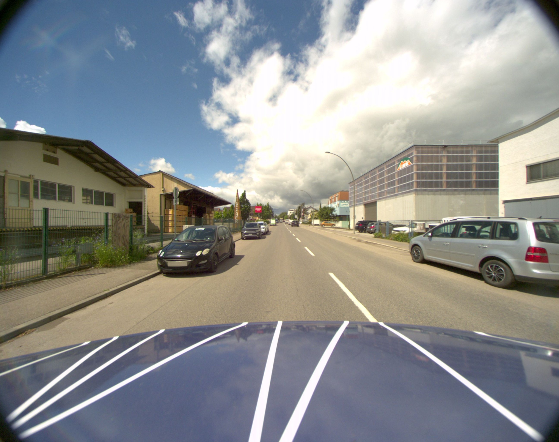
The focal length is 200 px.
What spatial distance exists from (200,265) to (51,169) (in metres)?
15.6

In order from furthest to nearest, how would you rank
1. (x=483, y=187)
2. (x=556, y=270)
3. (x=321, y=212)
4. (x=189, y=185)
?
1. (x=321, y=212)
2. (x=483, y=187)
3. (x=189, y=185)
4. (x=556, y=270)

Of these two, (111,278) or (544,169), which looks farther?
(544,169)

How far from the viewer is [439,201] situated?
91.2 ft

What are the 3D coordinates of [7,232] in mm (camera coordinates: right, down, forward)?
(-13055, 429, 9377)

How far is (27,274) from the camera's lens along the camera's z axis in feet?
18.5

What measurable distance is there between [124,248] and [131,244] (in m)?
0.33

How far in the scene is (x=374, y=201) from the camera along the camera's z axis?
131 ft

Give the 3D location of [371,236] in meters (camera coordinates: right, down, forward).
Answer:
(9.78, 1.39, 21.10)

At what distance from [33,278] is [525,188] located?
1167 inches

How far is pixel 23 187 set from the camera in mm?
11613

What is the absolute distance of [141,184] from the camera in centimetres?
1831

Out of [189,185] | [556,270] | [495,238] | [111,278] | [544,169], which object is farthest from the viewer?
[189,185]

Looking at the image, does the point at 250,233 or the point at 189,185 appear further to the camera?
the point at 189,185

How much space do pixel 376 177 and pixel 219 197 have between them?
3098cm

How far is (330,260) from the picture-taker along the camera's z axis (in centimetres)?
850

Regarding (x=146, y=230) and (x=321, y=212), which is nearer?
(x=146, y=230)

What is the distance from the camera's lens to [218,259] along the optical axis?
21.7 ft

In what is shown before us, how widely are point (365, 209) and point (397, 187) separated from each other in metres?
13.2

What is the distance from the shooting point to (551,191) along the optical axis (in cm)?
1486

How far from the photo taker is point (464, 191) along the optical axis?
2776cm

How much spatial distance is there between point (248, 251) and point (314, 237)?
11.0 m

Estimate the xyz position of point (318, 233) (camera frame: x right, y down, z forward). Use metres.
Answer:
(5.03, 1.41, 26.01)
